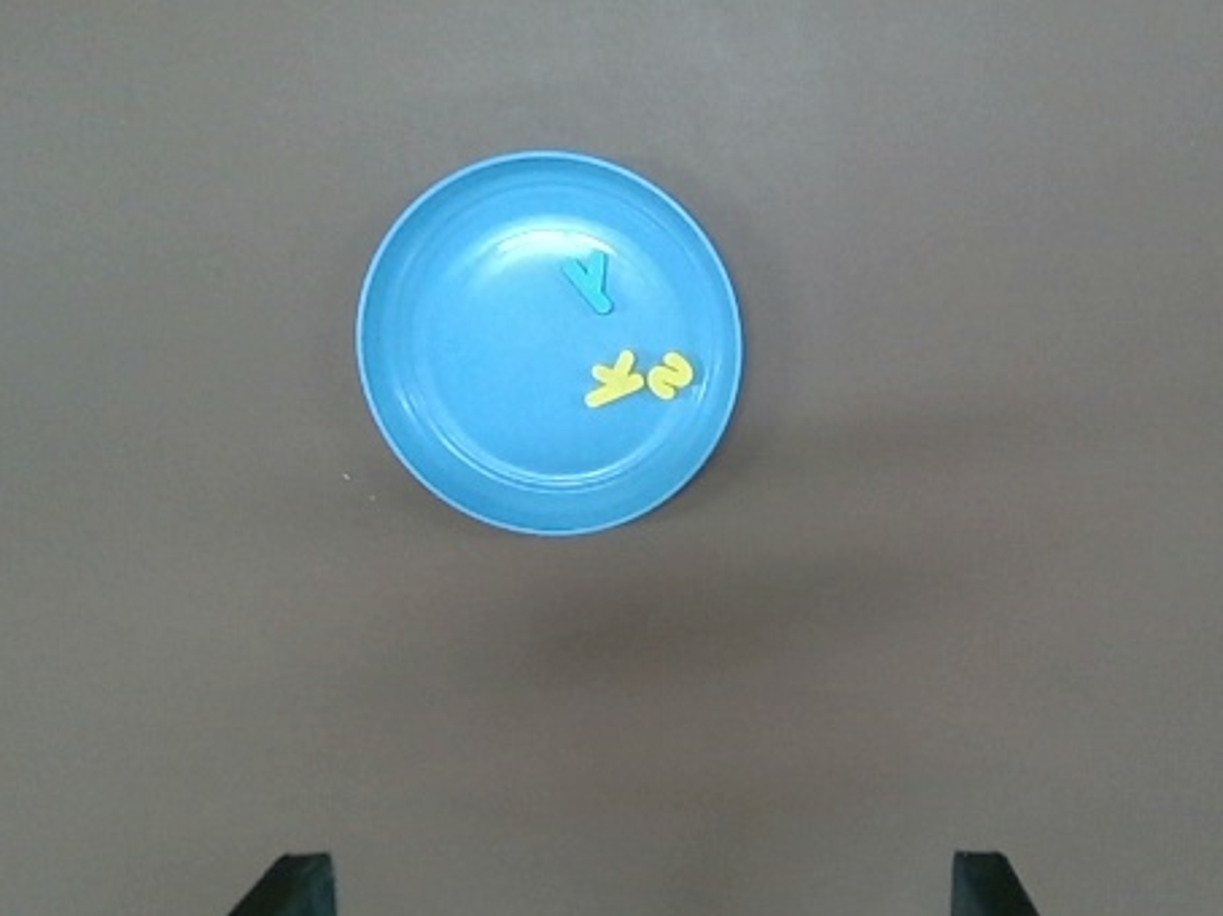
How broad is the blue plate, in centimetres? Number only. (Use 'absent' if it's out of view.) 20.1
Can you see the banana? no
